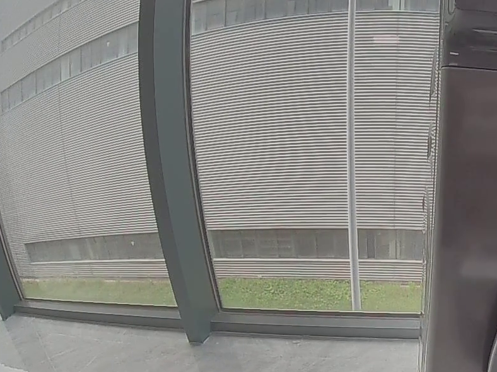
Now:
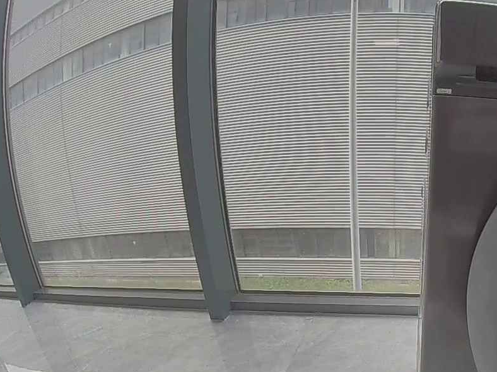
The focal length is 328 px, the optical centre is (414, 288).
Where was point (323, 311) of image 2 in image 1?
[313, 333]
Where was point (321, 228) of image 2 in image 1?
[308, 240]
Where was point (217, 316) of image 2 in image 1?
[195, 339]
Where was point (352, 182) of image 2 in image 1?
[350, 183]
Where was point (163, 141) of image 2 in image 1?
[134, 145]
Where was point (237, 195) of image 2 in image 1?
[215, 203]
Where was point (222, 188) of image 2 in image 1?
[199, 196]
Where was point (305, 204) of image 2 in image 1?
[290, 214]
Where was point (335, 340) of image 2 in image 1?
[325, 369]
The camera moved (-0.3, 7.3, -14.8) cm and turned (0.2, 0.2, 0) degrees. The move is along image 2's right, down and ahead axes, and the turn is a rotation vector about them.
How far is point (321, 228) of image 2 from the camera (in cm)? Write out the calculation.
Match in image 1: (308, 240)
Lens distortion: small
Corrected for the turn = (308, 240) rotated by (-0.2, -0.2, 0) degrees = (307, 241)
Parallax in x = 307 − 321 = -14 px
Pixels from centre = 307 − 414 = -107 px
Depth = (focal length × move right − pixels from centre × move ahead) ÷ parallax = (328 × (-0.3) − (-107) × (-14.8)) ÷ (-14) = (-98.4 − 1583.6) ÷ (-14) = -1682 ÷ (-14) = 120.1 cm
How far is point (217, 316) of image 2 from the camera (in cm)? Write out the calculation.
Match in image 1: (195, 339)
Lens distortion: too large to triangulate
Depth ≈ 120.1 cm
